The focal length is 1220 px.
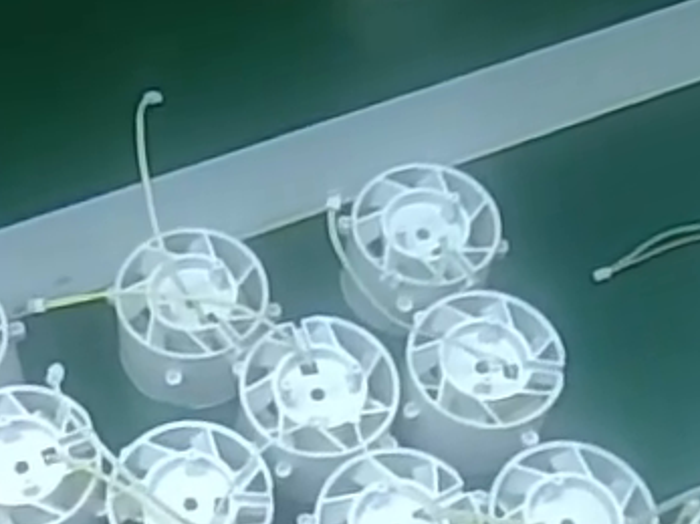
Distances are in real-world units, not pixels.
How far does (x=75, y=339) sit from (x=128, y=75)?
160 millimetres

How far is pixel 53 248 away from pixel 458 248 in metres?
0.14

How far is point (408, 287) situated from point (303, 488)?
79 mm

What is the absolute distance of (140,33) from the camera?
53.1cm

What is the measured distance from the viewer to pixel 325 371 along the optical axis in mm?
386

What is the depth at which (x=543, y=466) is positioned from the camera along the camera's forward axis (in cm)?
38.0

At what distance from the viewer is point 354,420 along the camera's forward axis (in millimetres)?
379

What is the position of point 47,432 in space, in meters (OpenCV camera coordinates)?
(-0.094, 0.052, 0.365)

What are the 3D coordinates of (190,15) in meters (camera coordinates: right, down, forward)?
(-0.070, -0.106, 0.535)

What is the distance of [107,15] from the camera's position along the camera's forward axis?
533 mm

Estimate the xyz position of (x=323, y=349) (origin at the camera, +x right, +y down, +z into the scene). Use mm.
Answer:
(-9, 28, 389)

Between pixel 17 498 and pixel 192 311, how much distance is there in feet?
0.27

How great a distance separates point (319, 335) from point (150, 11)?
20.9 centimetres

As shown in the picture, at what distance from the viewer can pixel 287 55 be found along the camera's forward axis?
0.54 m

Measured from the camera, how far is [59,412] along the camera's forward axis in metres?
0.37

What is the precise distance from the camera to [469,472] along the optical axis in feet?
1.26

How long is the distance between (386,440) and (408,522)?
0.096 ft

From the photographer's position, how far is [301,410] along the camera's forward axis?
14.84 inches
